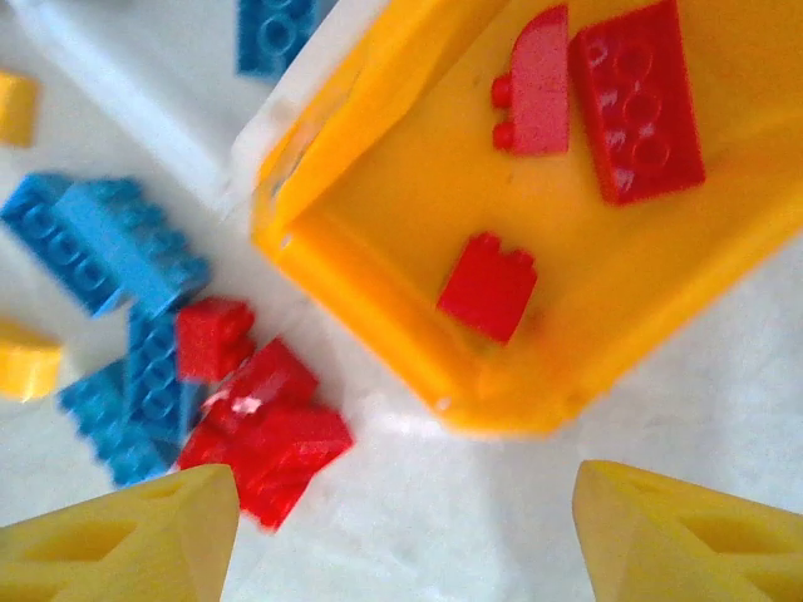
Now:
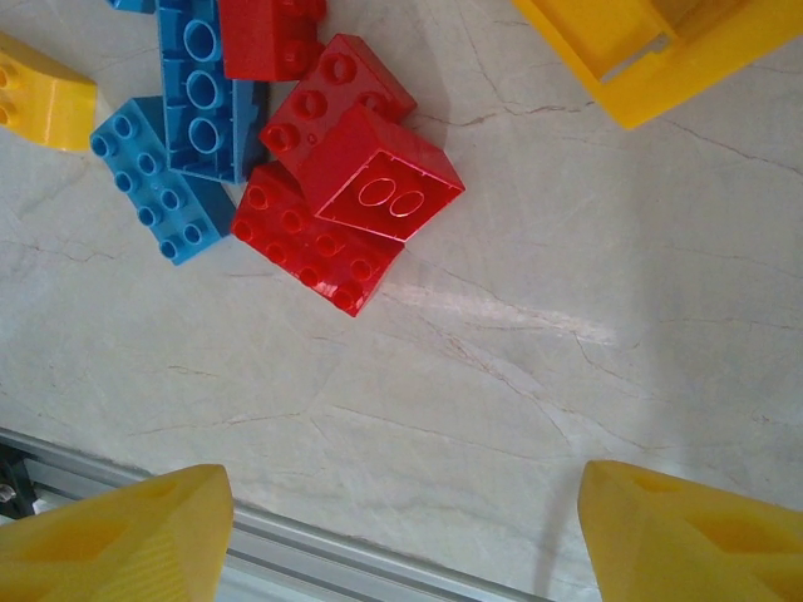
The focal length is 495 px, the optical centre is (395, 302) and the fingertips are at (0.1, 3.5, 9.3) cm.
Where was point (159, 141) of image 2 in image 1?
[119, 402]
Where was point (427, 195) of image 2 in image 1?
[328, 451]
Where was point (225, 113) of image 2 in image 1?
[174, 388]
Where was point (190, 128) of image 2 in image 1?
[145, 399]
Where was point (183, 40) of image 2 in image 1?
[146, 342]
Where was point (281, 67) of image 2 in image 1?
[221, 370]
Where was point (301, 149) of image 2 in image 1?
[235, 419]
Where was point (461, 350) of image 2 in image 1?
[359, 548]
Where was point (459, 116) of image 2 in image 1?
[351, 389]
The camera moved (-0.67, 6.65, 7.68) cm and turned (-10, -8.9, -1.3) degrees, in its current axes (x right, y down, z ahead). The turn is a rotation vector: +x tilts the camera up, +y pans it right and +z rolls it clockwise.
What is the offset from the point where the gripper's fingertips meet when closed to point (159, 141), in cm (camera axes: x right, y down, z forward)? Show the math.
In image 1: (119, 402)
Lens distortion: small
With the camera's turn undone = (119, 402) rotated by (10, 8.9, 1.3) degrees = (215, 305)
Parallax in y = 305 − 141 = 164 px
Pixels from centre = 305 − 302 = 3 px
Depth = (focal length × move down − pixels from centre × move ahead) / parallax = (495 × 6.65 − 3 × 7.68) / 164 = (3291.75 − 23.04) / 164 = 3268.71 / 164 = 19.9 cm
Right of the camera ≈ -9.6 cm
Down from the camera ≈ -6.6 cm
From the fingertips = (right, down, depth) − fingertips = (-9.6, -6.6, 19.9) − (0.1, 3.5, 9.3) = (-9.7, -10.1, 10.6) cm
Is that point where the fingertips would close? no
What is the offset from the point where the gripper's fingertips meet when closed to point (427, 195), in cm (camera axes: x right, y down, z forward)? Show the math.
In image 1: (328, 451)
Lens distortion: small
With the camera's turn undone = (328, 451) rotated by (10, 8.9, 1.3) degrees = (404, 359)
Parallax in y = 359 − 195 = 164 px
Pixels from centre = 359 − 302 = 57 px
Depth = (focal length × move down − pixels from centre × move ahead) / parallax = (495 × 6.65 − 57 × 7.68) / 164 = (3291.75 − 437.76) / 164 = 2853.99 / 164 = 17.4 cm
Right of the camera = (x − centre x) × depth / focal length = (427 − 395) × 17.4 / 495 = 1.1 cm
Down from the camera = (y − centre y) × depth / focal length = (195 − 302) × 17.4 / 495 = -3.8 cm
From the fingertips = (right, down, depth) − fingertips = (1.1, -3.8, 17.4) − (0.1, 3.5, 9.3) = (1.0, -7.3, 8.1) cm
Is that point where the fingertips would close? no
